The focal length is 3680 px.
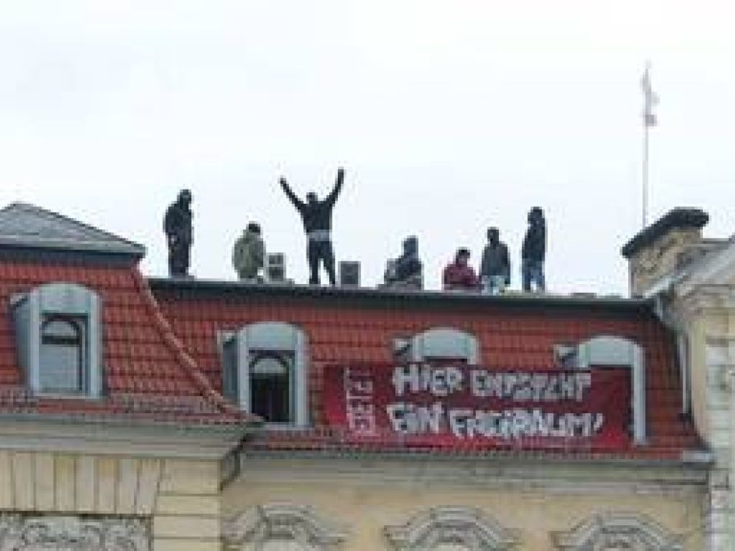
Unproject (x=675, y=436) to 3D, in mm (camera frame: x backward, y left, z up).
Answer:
(-63070, -5291, -2762)

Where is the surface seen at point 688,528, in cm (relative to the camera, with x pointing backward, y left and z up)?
(-6260, -547, -431)

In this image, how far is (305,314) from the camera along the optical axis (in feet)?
204

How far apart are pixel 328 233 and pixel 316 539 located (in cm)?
615

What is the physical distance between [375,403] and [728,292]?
261 inches

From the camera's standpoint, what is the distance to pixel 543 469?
204 ft

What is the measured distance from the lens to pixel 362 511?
61130 millimetres

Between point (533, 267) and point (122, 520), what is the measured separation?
10955 millimetres

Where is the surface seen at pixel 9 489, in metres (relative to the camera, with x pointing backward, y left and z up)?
(-57.66, 5.61, -3.35)

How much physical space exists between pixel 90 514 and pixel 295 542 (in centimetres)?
415

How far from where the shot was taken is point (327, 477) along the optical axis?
60980 mm

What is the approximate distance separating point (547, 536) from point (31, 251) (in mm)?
9970

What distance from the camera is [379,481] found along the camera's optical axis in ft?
201

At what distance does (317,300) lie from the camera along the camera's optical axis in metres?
62.5

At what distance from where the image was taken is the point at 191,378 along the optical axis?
59.2 meters

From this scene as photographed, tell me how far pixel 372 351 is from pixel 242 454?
3.63m

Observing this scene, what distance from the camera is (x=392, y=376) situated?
2427 inches

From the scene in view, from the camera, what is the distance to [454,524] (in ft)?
202
